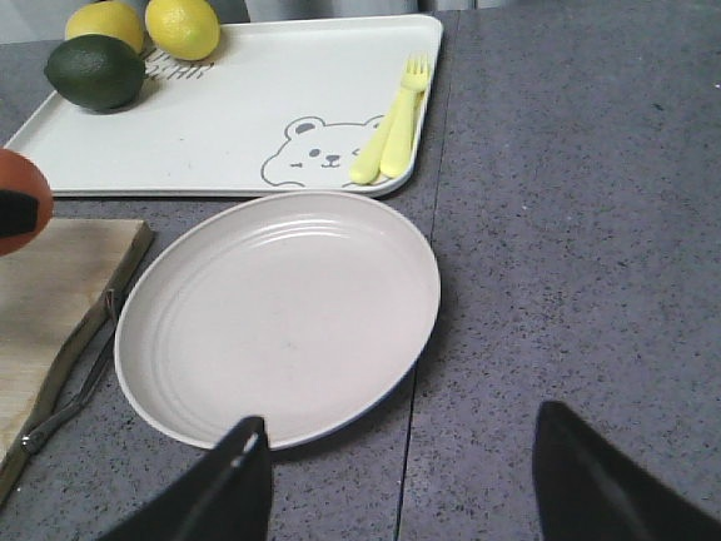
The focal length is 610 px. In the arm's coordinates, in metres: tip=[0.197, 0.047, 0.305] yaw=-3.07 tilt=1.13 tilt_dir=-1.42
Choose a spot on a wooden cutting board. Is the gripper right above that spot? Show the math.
Wooden cutting board: at (56, 281)
Spot straight below the gripper: below the image
Offset right in the image ≈ -0.275 m
Offset up in the image ≈ 0.247 m
Image right, in the arm's axes = (cos(yaw), sin(yaw)) = (cos(-3.07), sin(-3.07)) = (-0.997, -0.072)
Image up, in the arm's axes = (-sin(yaw), cos(yaw)) = (0.072, -0.997)
Move = offset right × image right + offset up × image up = -0.275 × (-0.997, -0.072) + 0.247 × (0.072, -0.997) = (0.292, -0.226) m
Goal = tip + move = (0.197, 0.047) + (0.292, -0.226) = (0.489, -0.179) m
Length of the move = √(0.292² + (-0.226)²) = 0.369 m
Lined up (within 0.02 m)? 0.369 ≥ 0.02, so no
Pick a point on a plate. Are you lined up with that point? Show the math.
Plate: at (288, 312)
Spot straight below the gripper: below the image
Offset right in the image ≈ -0.107 m
Offset up in the image ≈ 0.207 m
Image right, in the arm's axes = (cos(yaw), sin(yaw)) = (cos(-3.07), sin(-3.07)) = (-0.997, -0.072)
Image up, in the arm's axes = (-sin(yaw), cos(yaw)) = (0.072, -0.997)
Move = offset right × image right + offset up × image up = -0.107 × (-0.997, -0.072) + 0.207 × (0.072, -0.997) = (0.122, -0.199) m
Goal = tip + move = (0.197, 0.047) + (0.122, -0.199) = (0.319, -0.152) m
Length of the move = √(0.122² + (-0.199)²) = 0.233 m
Lined up (within 0.02 m)? 0.233 ≥ 0.02, so no
